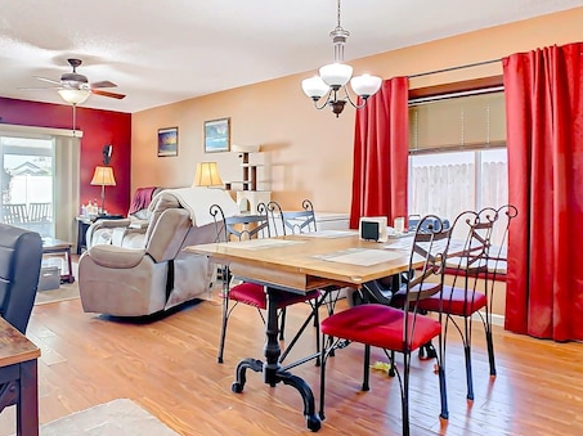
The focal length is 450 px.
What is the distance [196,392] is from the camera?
8.13 ft

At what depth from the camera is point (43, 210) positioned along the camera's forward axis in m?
7.19

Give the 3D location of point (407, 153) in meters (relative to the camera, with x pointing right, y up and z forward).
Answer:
(1.08, 0.61, 4.28)

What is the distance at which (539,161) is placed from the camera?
3.53m

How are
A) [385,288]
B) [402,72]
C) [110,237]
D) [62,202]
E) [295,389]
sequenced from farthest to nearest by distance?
[62,202] > [110,237] > [402,72] > [385,288] > [295,389]

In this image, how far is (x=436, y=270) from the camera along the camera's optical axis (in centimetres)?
227

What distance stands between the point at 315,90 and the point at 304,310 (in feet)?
6.82

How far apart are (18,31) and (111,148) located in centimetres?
406

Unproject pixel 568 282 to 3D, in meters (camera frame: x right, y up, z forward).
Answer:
(2.01, -0.46, 3.48)

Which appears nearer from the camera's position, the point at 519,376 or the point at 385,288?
the point at 519,376

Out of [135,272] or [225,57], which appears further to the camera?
[225,57]

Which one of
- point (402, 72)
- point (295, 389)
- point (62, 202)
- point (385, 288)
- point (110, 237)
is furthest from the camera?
point (62, 202)

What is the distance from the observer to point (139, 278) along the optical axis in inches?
139

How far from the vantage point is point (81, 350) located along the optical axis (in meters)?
3.00

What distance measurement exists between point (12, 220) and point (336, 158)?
5.36 meters

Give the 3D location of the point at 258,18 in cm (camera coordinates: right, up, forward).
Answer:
(-27, 161, 349)

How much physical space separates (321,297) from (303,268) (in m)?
1.41

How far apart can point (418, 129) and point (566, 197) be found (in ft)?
4.76

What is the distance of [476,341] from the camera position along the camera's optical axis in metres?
3.50

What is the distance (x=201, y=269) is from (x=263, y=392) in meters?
1.83

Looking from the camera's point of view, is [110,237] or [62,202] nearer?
[110,237]

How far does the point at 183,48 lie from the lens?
4.22m

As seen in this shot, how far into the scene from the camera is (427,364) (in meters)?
3.03
